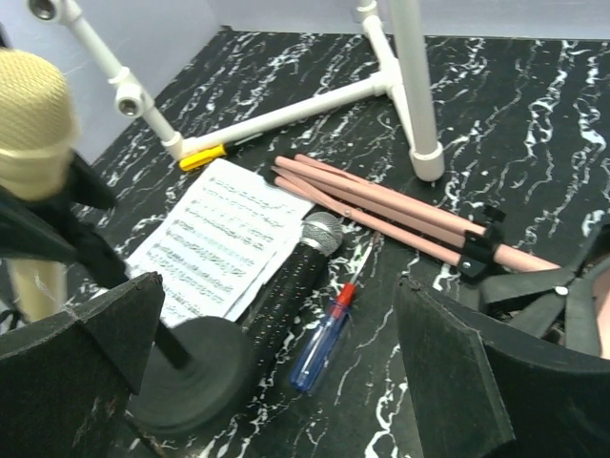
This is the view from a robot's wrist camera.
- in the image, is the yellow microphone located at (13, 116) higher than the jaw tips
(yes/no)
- Yes.
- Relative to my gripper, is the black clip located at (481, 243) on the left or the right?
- My answer: right.
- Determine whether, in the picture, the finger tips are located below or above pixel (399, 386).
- The finger tips appear above pixel (399, 386) in the picture.
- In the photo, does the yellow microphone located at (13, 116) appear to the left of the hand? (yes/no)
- yes
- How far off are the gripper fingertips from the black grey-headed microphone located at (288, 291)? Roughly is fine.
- 0.31 meters in a straight line.
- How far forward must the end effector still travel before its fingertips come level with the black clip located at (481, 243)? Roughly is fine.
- 0.16 meters from the fingertips.
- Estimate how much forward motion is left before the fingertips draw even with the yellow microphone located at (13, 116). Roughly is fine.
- The yellow microphone located at (13, 116): 0.07 meters.
